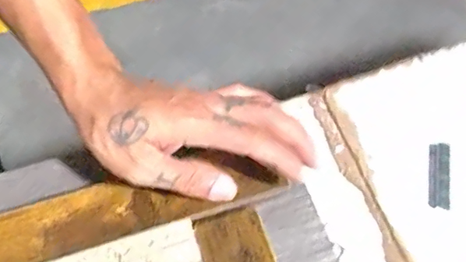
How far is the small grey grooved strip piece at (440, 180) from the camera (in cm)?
36.2
